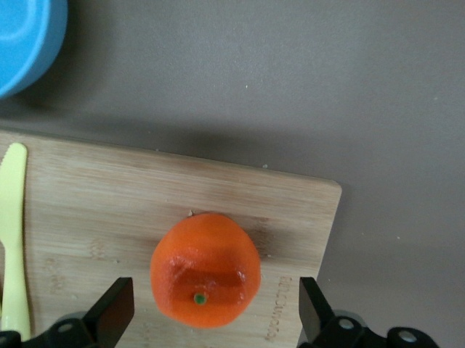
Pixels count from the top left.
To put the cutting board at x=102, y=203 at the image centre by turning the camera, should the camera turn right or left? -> left
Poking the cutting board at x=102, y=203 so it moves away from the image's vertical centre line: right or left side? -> right
